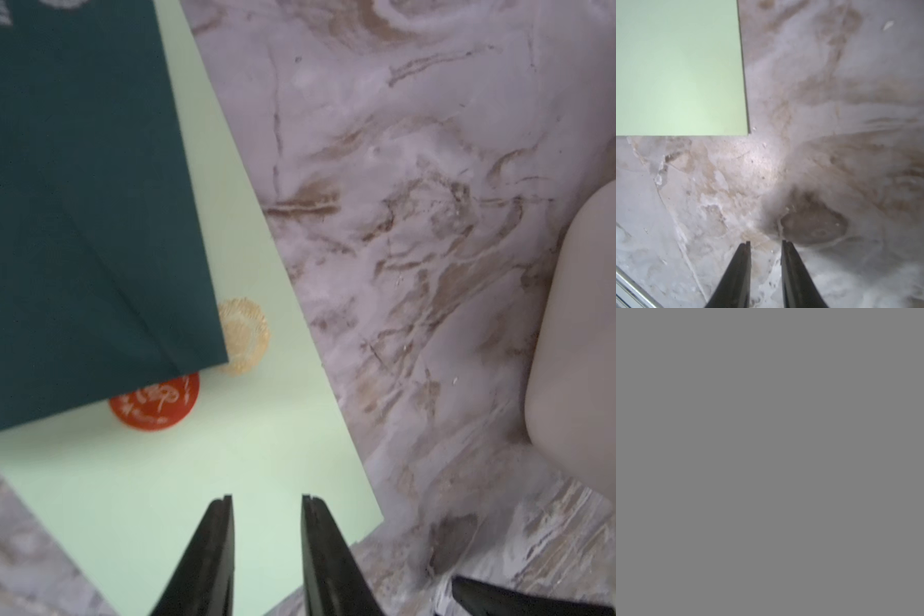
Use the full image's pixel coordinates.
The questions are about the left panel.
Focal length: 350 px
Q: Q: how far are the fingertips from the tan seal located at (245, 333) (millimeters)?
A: 56
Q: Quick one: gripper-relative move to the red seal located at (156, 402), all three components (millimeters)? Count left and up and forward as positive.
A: [40, 9, 33]
